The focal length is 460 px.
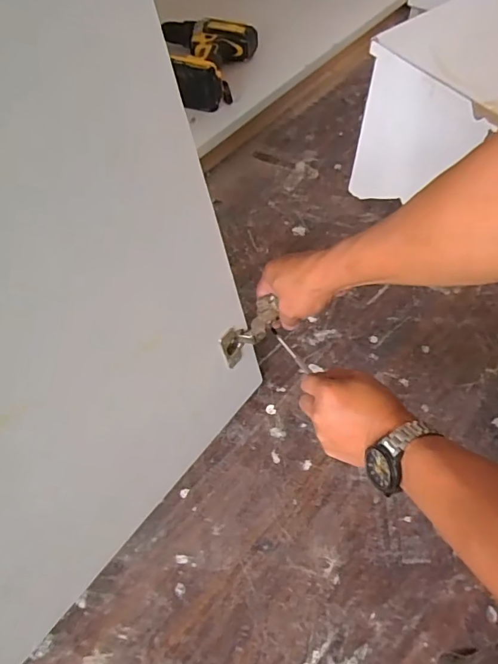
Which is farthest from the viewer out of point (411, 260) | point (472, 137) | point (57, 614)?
point (472, 137)

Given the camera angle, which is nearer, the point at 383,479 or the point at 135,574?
the point at 383,479

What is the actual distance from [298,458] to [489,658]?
335 millimetres

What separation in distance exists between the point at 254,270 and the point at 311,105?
45.0 centimetres

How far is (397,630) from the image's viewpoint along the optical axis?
50.1cm

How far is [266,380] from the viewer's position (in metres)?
0.66

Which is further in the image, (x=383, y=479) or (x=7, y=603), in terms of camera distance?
(x=7, y=603)

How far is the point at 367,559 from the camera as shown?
1.761ft

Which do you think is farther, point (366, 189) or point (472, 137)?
point (366, 189)

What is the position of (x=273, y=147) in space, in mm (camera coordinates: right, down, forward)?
(49, -366, 910)

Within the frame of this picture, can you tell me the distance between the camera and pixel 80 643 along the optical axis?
509 mm

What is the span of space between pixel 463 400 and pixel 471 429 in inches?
1.58

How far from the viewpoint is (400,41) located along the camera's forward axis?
59.9 centimetres

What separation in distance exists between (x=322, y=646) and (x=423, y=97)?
2.207 feet

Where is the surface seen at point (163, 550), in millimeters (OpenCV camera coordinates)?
(-102, 262, 548)

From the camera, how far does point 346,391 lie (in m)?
0.44

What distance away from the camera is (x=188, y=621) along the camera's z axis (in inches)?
20.29

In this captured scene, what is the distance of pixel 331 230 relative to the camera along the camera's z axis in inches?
31.01

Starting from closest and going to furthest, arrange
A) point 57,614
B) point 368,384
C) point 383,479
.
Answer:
point 383,479 → point 368,384 → point 57,614

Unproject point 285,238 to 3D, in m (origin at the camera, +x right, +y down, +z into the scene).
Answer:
(0.062, -0.160, 0.784)

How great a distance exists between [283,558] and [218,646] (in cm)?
11.4

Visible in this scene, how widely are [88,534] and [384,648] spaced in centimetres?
34.5

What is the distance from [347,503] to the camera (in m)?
0.57
